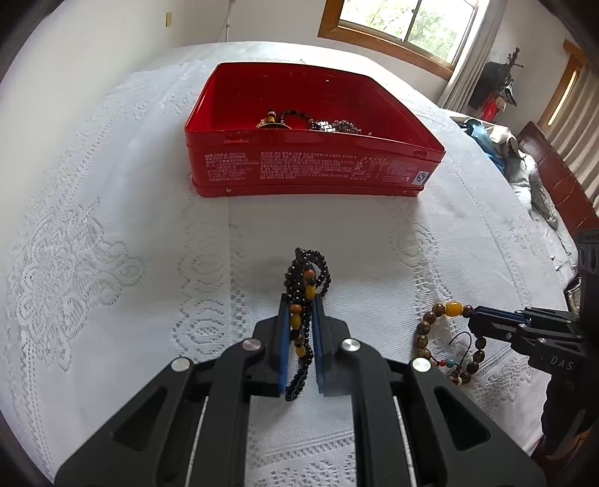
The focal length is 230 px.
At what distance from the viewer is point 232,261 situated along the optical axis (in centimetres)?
16.4

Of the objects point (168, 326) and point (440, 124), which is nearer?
point (168, 326)

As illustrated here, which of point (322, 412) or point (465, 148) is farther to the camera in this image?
point (465, 148)

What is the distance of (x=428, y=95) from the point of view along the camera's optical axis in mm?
1704

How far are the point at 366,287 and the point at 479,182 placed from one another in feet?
1.095

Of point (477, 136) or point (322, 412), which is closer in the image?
point (322, 412)

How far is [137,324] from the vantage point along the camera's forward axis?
126 mm

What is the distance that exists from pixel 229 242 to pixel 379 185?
151 mm

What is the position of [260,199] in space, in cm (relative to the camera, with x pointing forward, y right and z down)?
(20.0, -3.6, -4.2)

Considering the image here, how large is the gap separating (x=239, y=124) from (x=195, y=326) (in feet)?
0.811

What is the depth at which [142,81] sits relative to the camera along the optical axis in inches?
14.20

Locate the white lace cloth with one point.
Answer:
(112,232)

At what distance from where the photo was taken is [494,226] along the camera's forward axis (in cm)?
24.9

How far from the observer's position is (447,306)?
0.158 m

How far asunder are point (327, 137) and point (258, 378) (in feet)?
0.529

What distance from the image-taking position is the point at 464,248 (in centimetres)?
21.1

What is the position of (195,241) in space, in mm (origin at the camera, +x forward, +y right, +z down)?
(168, -82, -5)

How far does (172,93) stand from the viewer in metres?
0.312
